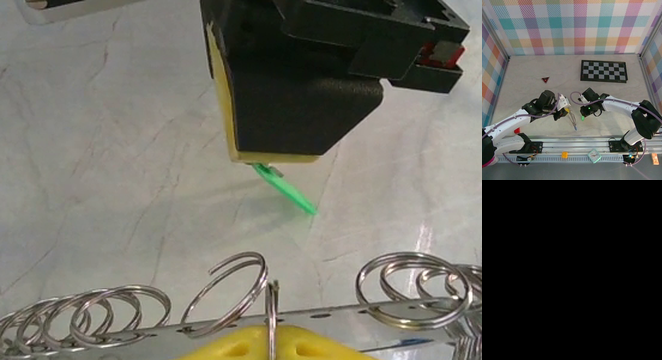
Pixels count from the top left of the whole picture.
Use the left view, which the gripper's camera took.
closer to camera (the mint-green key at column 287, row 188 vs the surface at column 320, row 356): surface at column 320, row 356
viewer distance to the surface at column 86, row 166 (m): 0.24
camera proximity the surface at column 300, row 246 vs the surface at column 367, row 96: surface at column 367, row 96
